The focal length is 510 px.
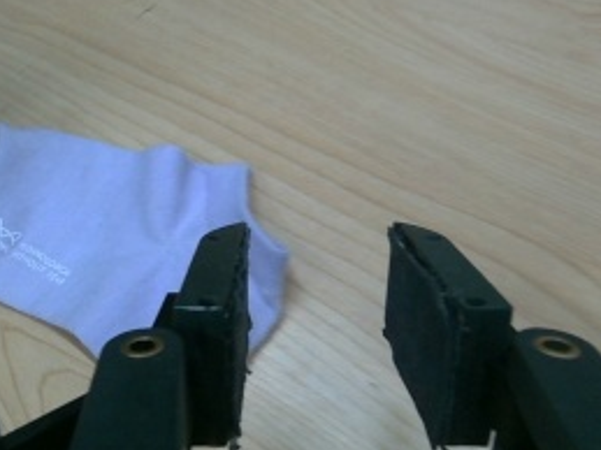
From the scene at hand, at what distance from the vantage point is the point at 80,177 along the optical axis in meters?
0.21

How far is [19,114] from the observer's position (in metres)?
0.25

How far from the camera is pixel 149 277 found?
17.4 centimetres

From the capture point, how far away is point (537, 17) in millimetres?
245

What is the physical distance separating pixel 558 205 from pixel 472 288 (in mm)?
123

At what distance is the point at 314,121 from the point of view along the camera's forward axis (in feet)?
0.73

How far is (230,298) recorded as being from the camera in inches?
2.99

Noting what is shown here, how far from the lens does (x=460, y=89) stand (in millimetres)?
222

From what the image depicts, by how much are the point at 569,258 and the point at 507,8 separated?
0.14 m

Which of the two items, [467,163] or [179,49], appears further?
[179,49]

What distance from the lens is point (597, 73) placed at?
0.716 ft

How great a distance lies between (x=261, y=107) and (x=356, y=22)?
75 millimetres

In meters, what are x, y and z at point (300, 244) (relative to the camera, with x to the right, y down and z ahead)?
(0.000, 0.007, 0.184)

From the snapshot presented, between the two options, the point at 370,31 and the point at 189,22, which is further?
the point at 189,22

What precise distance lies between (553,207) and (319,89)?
0.365 feet

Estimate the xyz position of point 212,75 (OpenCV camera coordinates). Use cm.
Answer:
(-4.4, -7.4, 24.9)

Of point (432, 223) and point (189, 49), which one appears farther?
point (189, 49)

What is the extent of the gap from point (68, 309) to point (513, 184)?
0.544 ft

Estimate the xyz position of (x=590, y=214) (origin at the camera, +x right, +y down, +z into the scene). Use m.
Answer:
(0.100, -0.004, 0.177)

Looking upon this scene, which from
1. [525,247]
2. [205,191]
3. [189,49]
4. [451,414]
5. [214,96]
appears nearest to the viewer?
[451,414]

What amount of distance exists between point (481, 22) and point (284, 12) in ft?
0.33

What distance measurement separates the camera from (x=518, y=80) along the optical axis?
0.22m

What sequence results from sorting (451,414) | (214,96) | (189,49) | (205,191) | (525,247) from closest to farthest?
(451,414) < (525,247) < (205,191) < (214,96) < (189,49)
